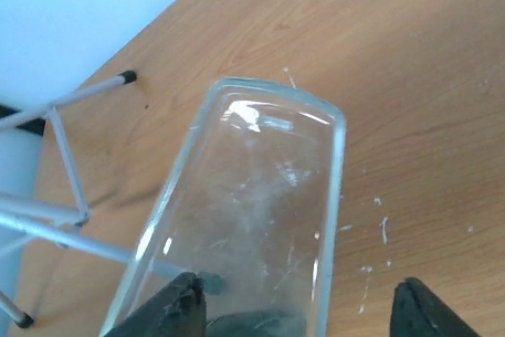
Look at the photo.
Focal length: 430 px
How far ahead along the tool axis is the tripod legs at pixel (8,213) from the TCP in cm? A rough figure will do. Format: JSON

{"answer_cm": 25}

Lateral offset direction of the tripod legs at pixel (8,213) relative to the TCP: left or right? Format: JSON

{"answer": "left"}

